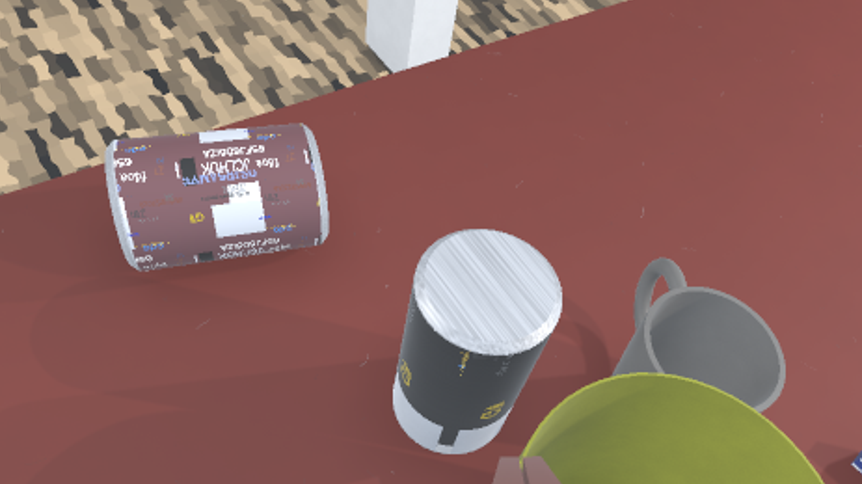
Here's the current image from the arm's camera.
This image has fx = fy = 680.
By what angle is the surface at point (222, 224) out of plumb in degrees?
23°
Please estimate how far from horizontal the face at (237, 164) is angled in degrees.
17°
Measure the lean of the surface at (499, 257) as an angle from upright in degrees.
90°
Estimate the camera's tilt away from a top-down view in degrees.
39°
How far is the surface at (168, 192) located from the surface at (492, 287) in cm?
18.7 cm
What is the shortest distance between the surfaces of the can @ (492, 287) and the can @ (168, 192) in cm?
8.5 cm
